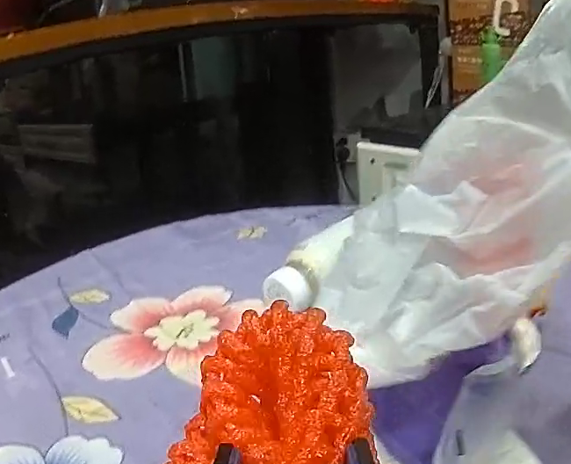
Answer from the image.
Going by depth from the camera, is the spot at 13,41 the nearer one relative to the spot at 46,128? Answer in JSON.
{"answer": true}
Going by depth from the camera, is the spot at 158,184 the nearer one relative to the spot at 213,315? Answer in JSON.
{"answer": false}
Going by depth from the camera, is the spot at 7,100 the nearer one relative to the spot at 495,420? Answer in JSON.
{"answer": false}
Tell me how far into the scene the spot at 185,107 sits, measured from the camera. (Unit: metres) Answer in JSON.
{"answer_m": 1.64}
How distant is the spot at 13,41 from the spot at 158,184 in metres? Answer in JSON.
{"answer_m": 1.12}
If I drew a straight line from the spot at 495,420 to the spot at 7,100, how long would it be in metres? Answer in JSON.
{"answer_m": 2.54}
